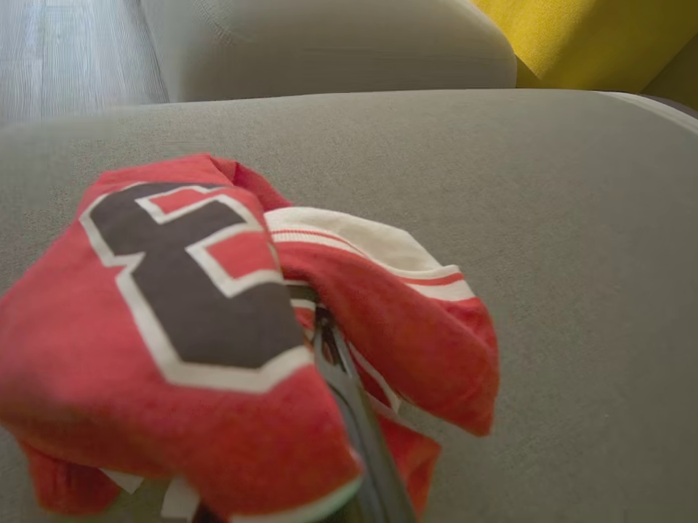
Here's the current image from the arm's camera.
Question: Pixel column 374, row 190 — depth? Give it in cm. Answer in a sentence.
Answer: Looking through the camera, pixel column 374, row 190 is about 29.9 centimeters away.

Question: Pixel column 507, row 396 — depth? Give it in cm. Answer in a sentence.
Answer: Looking through the camera, pixel column 507, row 396 is about 22.4 centimeters away.

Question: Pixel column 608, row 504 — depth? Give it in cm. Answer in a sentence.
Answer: Looking through the camera, pixel column 608, row 504 is about 20.7 centimeters away.

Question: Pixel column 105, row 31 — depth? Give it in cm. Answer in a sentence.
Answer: Looking through the camera, pixel column 105, row 31 is about 100.9 centimeters away.

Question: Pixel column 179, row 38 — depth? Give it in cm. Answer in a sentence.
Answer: Looking through the camera, pixel column 179, row 38 is about 47.8 centimeters away.

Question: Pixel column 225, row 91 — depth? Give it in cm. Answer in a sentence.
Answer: Looking through the camera, pixel column 225, row 91 is about 44.9 centimeters away.

